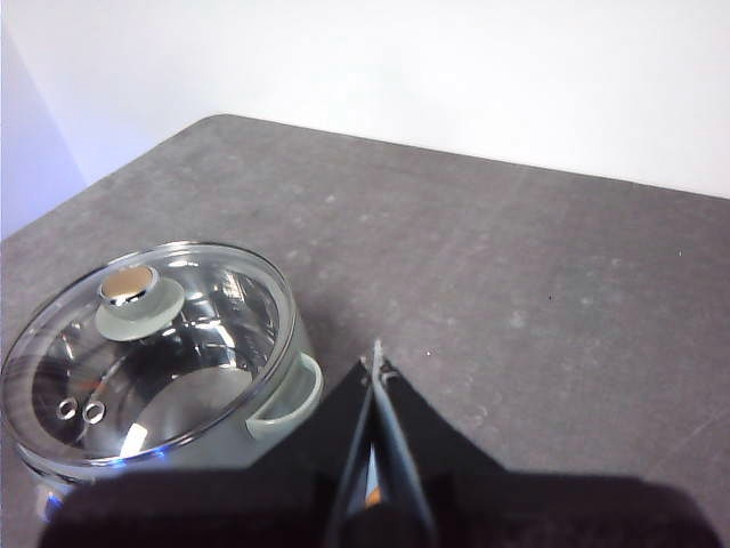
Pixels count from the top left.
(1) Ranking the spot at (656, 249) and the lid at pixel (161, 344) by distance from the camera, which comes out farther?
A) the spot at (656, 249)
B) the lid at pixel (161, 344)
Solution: A
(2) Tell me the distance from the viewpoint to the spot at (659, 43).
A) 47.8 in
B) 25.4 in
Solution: B
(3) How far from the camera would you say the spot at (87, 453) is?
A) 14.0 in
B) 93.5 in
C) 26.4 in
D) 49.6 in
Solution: A
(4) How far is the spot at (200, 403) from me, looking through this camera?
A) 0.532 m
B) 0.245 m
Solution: A
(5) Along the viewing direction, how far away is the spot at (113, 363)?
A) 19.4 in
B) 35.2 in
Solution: A
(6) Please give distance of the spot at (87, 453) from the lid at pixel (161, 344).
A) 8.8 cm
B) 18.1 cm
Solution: B
